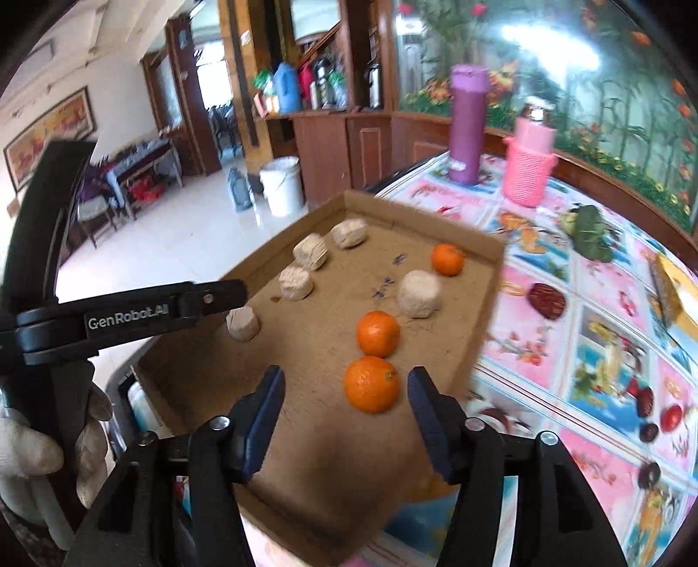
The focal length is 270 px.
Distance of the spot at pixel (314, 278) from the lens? About 26.0 centimeters from the camera.
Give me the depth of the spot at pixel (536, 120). 25.0 centimeters or so.
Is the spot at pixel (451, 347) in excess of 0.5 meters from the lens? no
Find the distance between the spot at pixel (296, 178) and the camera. Its depth is about 172.2 centimeters.
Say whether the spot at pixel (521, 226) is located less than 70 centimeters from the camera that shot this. yes
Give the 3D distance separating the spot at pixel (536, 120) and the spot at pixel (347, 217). About 33.4 centimeters.
